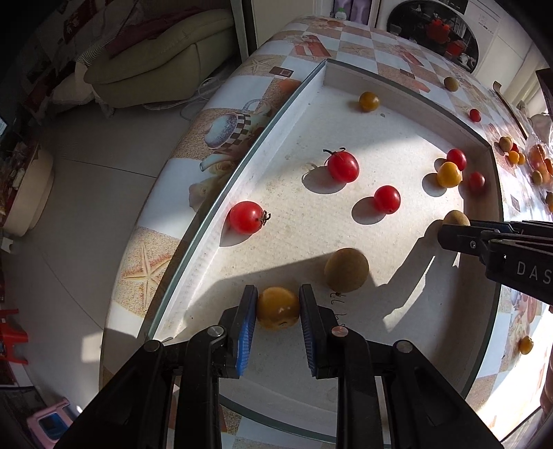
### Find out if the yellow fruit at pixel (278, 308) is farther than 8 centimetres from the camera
yes

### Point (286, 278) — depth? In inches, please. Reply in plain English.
Looking through the camera, point (286, 278) is about 5.3 inches away.

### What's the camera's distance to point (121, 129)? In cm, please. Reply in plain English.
Looking through the camera, point (121, 129) is about 99.4 centimetres away.

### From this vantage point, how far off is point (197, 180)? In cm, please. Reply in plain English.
Along the camera's viewing axis, point (197, 180) is 15.7 centimetres out.

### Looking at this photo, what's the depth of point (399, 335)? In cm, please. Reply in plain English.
The estimated depth of point (399, 335) from the camera is 11.8 centimetres.

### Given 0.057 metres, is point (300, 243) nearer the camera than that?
no

